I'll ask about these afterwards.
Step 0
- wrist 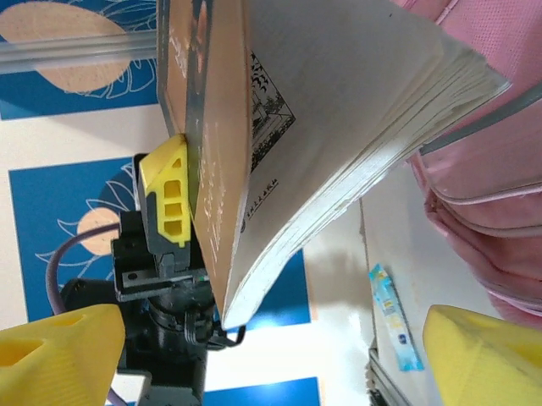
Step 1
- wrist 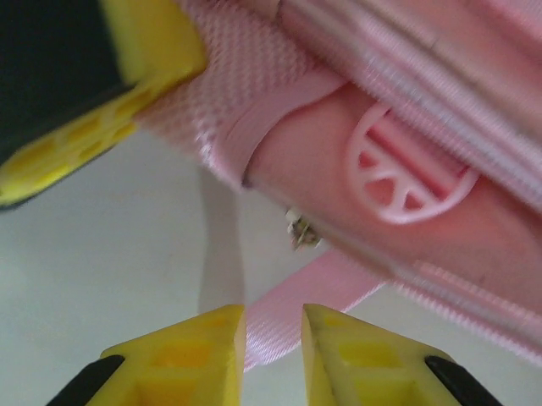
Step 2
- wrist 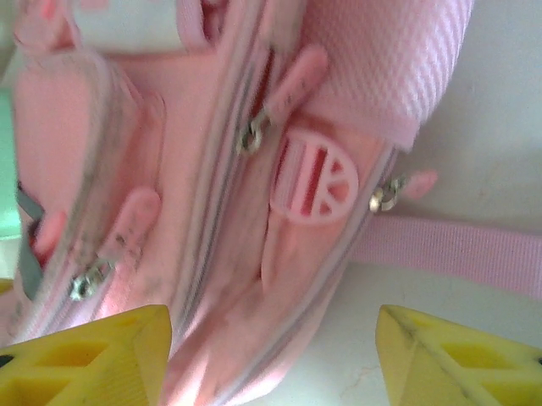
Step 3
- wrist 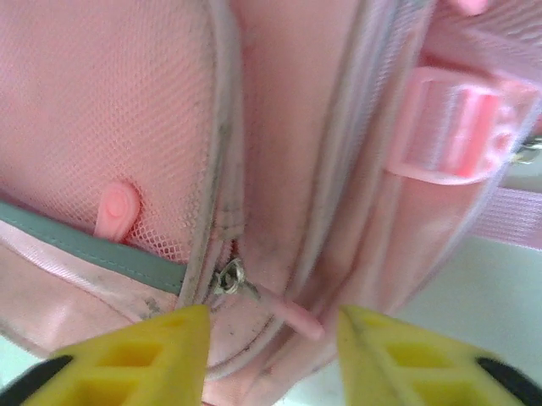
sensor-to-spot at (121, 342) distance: 0.071 metres.
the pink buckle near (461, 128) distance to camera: 0.102 metres.
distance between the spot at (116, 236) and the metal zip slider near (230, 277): 0.040 metres.
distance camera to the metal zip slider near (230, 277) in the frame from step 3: 0.104 metres.
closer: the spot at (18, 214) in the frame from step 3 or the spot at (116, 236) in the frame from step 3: The spot at (116, 236) in the frame from step 3.
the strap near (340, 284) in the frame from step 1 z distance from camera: 0.155 metres.
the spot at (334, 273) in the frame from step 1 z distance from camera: 0.157 metres.
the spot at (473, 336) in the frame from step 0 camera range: 0.073 metres.
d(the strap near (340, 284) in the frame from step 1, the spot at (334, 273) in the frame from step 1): 0.005 metres.
